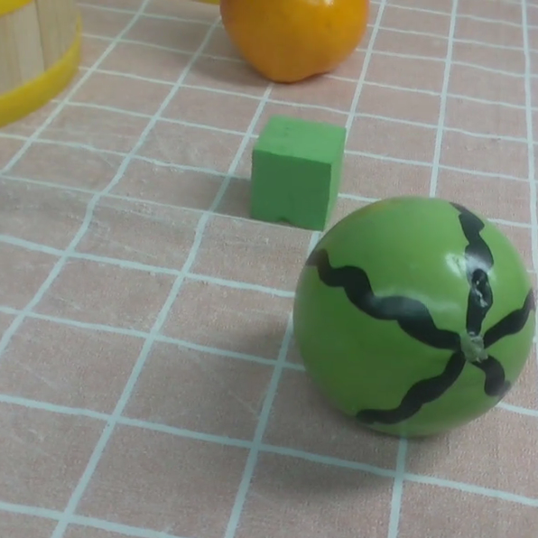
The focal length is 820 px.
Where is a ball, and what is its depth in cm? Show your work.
Pixel: (412, 292)
Opposite edges: (300, 353), (528, 277)
Size in the image = √((528 − 300)² + (353 − 277)²) = 240 px
Physical size ≈ 7.3 cm
Depth = focal length × physical size ÷ size in the image = 820 × 7.3 ÷ 240 = 24.9 cm
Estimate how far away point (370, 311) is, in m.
0.230
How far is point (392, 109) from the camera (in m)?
0.452
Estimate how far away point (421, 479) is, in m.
0.266
